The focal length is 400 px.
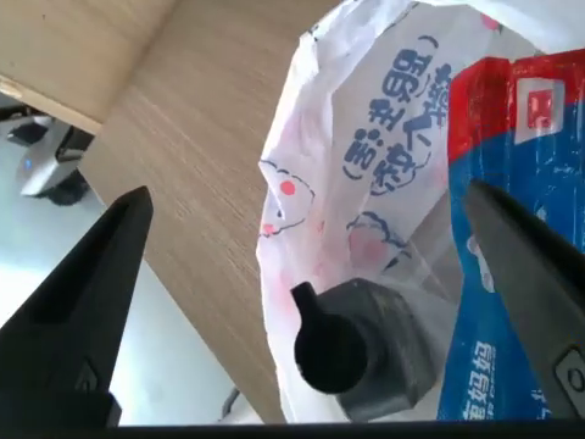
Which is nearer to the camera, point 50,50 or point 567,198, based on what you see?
point 567,198

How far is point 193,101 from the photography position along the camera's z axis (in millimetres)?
429

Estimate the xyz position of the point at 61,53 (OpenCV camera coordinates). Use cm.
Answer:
(-26.6, -19.2, 44.4)

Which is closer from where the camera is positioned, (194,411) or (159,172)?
(159,172)

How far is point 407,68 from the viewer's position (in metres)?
0.247

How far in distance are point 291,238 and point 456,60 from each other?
0.145m

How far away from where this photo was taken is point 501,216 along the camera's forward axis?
3.81 inches

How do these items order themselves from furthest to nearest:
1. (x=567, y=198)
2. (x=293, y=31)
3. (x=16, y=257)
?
1. (x=16, y=257)
2. (x=293, y=31)
3. (x=567, y=198)

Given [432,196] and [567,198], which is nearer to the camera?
[567,198]

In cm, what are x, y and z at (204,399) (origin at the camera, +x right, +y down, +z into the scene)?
(-27.0, 55.2, 121.2)

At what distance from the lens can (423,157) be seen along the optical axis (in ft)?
0.871

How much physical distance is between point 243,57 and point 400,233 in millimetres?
255

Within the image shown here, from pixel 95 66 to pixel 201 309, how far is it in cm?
33.5

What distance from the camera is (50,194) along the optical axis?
5.211ft

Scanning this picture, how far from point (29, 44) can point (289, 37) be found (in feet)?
0.944

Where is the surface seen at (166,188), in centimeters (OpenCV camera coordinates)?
(-13.3, -3.3, 41.5)

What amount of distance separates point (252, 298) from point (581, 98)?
0.261 metres

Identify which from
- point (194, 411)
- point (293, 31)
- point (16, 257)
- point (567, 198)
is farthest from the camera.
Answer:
point (16, 257)

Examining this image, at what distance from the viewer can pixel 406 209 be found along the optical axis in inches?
10.75

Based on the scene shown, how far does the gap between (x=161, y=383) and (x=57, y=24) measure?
3.836ft

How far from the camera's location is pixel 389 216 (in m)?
0.277

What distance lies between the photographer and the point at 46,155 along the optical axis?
4.977 ft

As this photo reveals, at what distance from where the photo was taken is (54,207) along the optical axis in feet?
5.821
